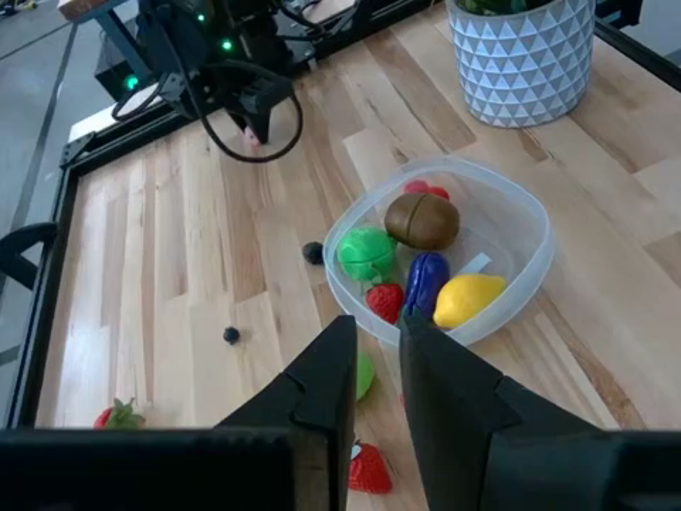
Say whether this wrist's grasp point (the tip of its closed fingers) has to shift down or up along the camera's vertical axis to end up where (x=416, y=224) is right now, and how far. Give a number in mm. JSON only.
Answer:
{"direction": "up", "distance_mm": 46}

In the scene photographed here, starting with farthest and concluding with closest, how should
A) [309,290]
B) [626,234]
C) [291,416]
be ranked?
[309,290]
[626,234]
[291,416]

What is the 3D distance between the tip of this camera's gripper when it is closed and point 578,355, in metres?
0.279

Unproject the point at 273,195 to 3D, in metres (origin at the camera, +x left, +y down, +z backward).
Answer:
(0.080, -0.072, -0.549)

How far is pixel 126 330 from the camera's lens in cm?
49.9

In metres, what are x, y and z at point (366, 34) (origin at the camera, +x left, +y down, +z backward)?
(-0.039, -0.329, -0.686)

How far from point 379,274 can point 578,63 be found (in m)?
0.278

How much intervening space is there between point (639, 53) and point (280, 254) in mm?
438

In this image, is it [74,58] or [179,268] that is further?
[74,58]

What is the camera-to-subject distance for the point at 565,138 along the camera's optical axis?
17.76 inches

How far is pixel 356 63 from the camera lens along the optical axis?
2.149 ft

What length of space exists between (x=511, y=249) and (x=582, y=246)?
5.6 cm

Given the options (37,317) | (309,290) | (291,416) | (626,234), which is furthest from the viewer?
(37,317)

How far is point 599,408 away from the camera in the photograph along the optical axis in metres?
0.306

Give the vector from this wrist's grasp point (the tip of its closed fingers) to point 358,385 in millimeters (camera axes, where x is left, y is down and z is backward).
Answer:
(-3, 82, -251)

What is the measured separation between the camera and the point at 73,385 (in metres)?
0.478

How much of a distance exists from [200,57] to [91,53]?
382.1cm

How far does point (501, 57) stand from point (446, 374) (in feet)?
1.373

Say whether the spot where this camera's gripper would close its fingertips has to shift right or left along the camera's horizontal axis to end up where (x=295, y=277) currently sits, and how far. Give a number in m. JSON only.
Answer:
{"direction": "left", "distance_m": 0.056}

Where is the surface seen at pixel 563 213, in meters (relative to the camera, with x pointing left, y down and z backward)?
(-0.197, -0.037, -0.403)

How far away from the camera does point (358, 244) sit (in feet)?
1.272

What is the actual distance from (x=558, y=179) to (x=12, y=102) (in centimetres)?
424.3

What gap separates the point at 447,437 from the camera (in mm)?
73

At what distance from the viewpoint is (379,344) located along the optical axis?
390mm

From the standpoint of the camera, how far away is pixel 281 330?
1.415 ft

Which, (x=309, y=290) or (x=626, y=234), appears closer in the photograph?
(x=626, y=234)
